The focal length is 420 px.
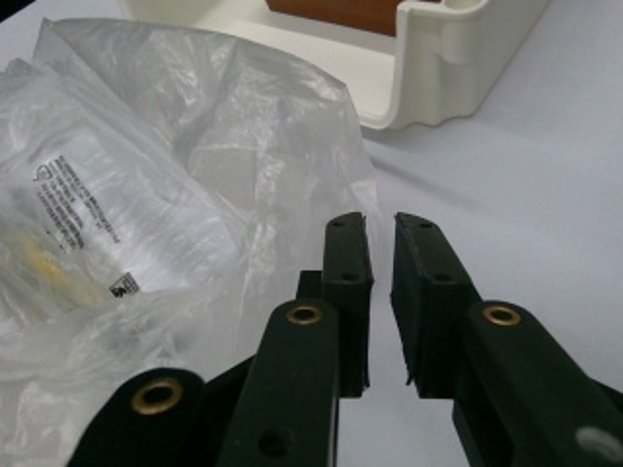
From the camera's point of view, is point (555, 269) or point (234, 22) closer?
point (555, 269)

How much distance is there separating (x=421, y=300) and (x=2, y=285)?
23.5 centimetres

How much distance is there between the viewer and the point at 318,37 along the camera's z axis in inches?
12.78

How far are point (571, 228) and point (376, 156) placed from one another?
10.9 centimetres

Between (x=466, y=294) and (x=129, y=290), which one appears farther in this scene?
(x=129, y=290)

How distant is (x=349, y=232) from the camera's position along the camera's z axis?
3.86 inches

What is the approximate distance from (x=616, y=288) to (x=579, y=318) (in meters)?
0.021

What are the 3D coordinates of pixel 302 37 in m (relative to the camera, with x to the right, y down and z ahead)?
(-0.006, -0.153, 0.330)

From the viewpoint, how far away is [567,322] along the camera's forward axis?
0.168m

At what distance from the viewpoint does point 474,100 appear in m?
0.230

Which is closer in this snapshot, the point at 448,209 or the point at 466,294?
the point at 466,294

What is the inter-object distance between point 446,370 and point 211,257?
6.29 inches

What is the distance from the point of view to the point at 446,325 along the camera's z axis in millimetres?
76

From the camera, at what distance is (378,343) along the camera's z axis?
0.609 ft

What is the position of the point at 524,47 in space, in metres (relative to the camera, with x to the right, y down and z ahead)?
(0.137, -0.120, 0.261)

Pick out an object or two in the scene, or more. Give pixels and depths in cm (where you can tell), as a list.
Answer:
- tray [437, 67]: 20.3 cm
- brown block [337, 16]

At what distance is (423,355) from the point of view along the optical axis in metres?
0.078

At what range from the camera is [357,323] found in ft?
0.261
